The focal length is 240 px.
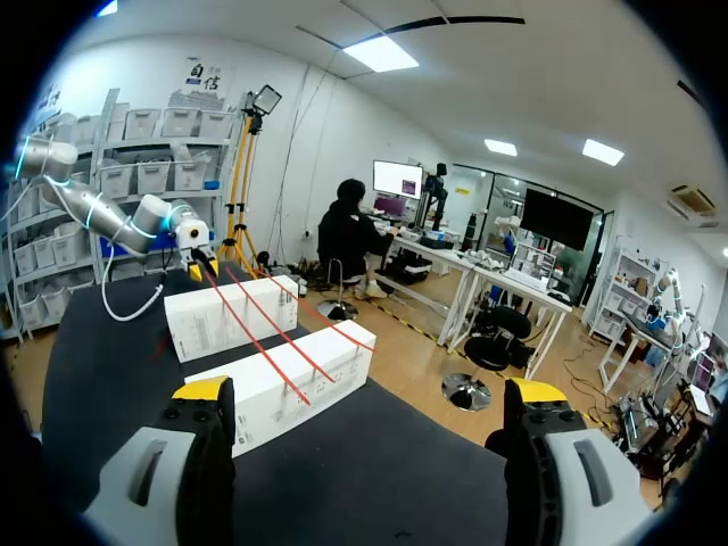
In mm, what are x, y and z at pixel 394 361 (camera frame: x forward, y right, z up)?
(1670, 176, -602)

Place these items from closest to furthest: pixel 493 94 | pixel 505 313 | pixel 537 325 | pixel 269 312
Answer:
pixel 269 312 < pixel 505 313 < pixel 493 94 < pixel 537 325

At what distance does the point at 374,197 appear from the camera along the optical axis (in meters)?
3.735

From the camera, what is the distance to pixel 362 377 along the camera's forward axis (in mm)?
388

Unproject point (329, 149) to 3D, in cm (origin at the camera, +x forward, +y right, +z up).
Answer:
(278.3, -53.0, 167.9)

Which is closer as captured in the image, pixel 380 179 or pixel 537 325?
pixel 380 179

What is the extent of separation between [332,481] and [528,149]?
4.706 meters

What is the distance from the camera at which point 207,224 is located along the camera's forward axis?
193.2cm

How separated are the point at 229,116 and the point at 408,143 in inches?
137.10

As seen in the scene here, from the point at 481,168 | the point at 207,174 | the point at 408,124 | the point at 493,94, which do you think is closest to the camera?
the point at 207,174

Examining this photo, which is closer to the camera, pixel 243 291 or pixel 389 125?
pixel 243 291

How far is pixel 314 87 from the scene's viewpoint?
2.169 meters

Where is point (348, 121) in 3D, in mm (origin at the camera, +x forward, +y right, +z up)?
(2801, -295, 2174)

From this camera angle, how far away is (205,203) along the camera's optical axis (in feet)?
6.018

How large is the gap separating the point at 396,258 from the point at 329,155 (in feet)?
5.491

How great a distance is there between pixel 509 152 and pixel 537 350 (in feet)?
12.610

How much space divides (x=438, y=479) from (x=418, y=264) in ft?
10.260

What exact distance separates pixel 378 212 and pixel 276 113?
1.629 m

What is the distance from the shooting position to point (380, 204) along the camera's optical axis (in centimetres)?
260.9

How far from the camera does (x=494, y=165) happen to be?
15.627 feet

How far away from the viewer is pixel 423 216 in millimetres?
3121

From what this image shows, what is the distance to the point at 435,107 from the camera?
112.46 inches
